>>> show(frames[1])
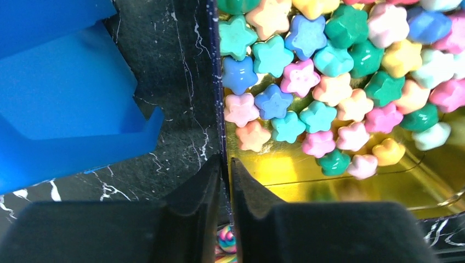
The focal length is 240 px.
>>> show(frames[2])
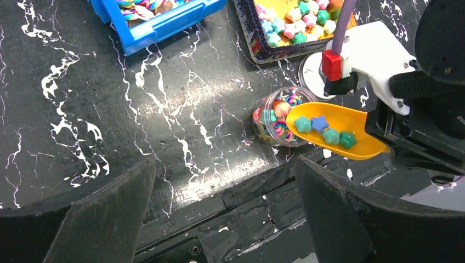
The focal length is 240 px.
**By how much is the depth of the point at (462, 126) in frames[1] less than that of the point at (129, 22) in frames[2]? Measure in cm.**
12.2 centimetres

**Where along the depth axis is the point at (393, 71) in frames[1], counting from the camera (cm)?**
14.1 centimetres

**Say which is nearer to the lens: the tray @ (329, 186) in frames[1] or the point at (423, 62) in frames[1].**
the point at (423, 62) in frames[1]

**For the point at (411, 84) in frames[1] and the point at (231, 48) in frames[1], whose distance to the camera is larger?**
the point at (411, 84) in frames[1]

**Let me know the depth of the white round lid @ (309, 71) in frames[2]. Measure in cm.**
39.1 centimetres

